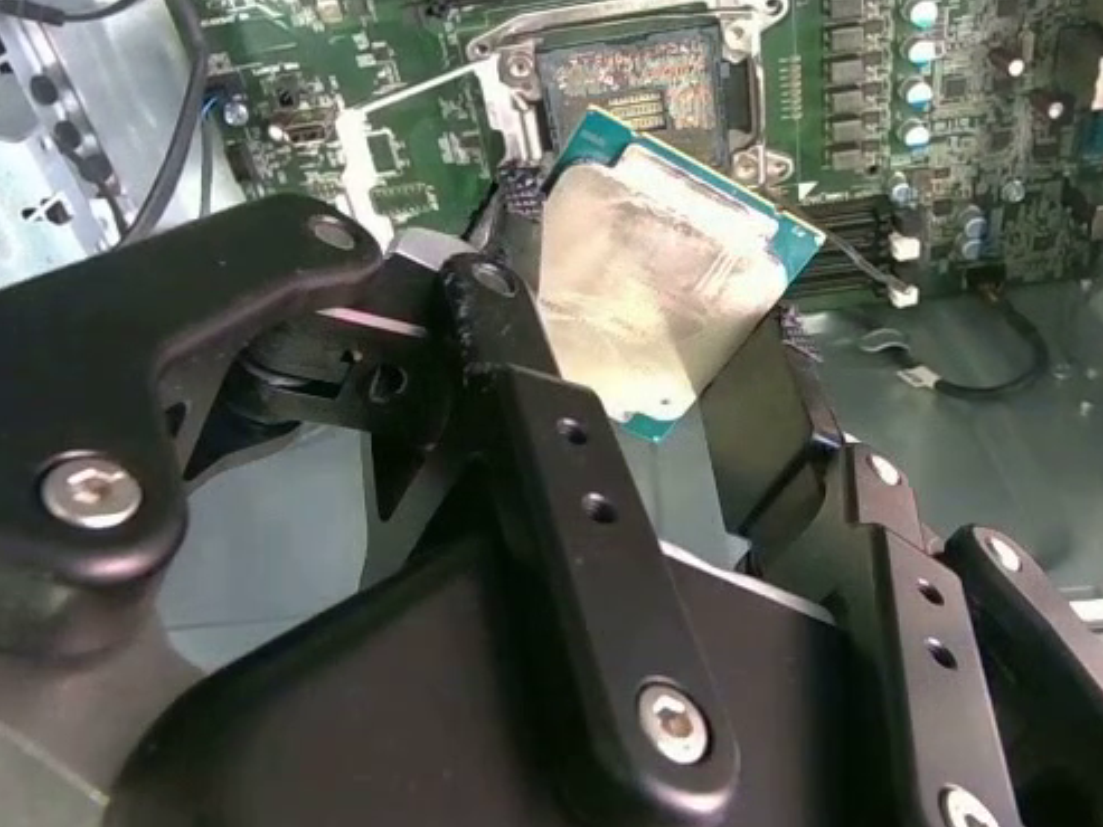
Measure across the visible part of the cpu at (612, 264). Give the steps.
Physical size ≈ 4.0 cm
Endpoints: (541, 224), (744, 339)
Size in pixels = √((744 - 541)² + (339 - 224)²) = 233 px
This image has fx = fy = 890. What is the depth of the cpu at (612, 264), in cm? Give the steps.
Depth = focal length × physical size / size in pixels = 890 × 4.0 / 233 = 15.3 cm
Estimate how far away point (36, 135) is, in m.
0.23
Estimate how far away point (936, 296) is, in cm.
33.9
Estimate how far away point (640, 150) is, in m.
0.13
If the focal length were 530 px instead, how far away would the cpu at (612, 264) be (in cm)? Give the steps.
Depth = focal length × physical size / size in pixels = 530 × 4.0 / 233 = 9.1 cm
